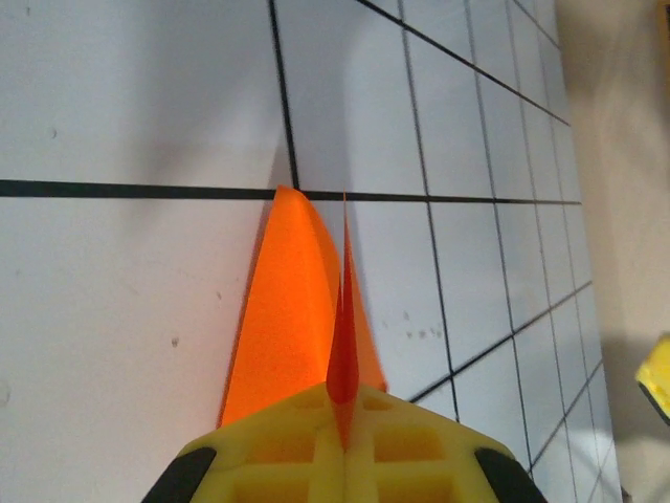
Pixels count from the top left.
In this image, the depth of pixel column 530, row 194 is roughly 0.37 m.
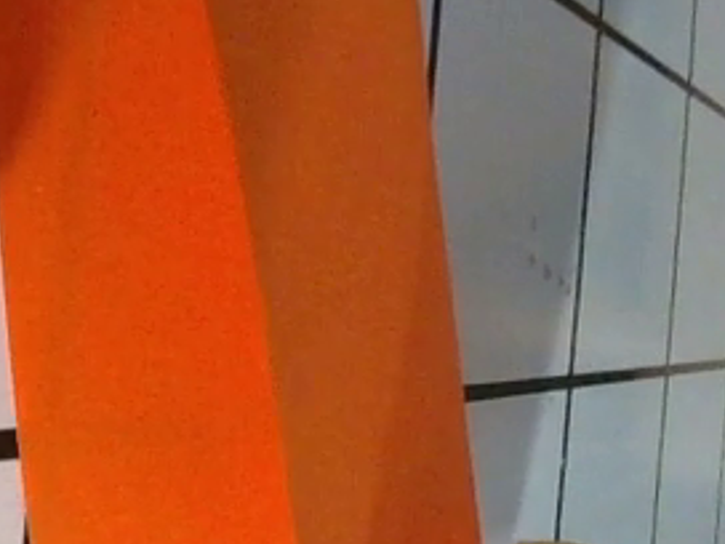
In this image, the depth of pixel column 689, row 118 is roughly 0.40 m.
